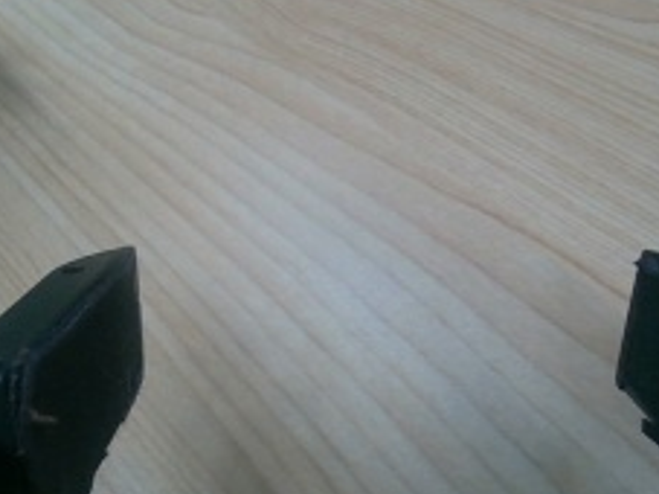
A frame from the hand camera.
[INFO] camera-nearest of the spot at pixel 256,399 and the spot at pixel 463,193: the spot at pixel 256,399
[INFO] camera-nearest of the spot at pixel 451,59 and the spot at pixel 373,283: the spot at pixel 373,283
[INFO] camera-nearest of the spot at pixel 88,321 and the spot at pixel 399,257: the spot at pixel 88,321
